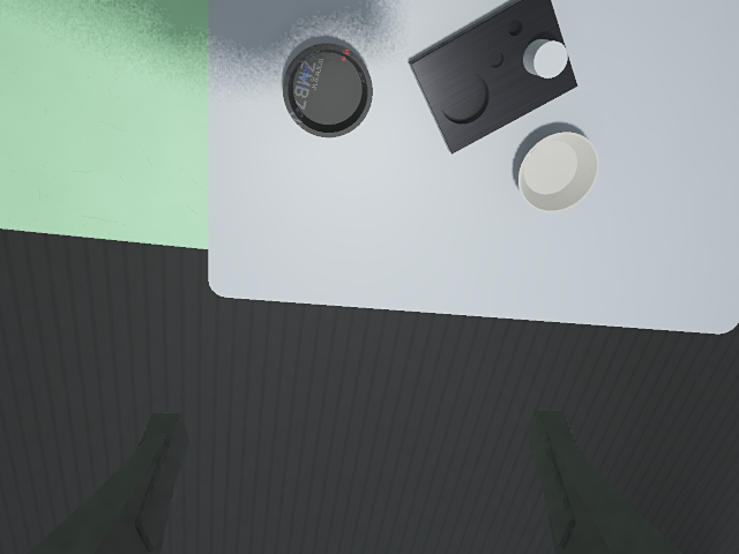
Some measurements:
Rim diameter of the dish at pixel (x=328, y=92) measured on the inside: 57 mm
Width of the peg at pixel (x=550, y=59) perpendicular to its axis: 24 mm
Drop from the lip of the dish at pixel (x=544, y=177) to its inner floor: 16 mm
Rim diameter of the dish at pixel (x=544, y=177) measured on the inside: 61 mm
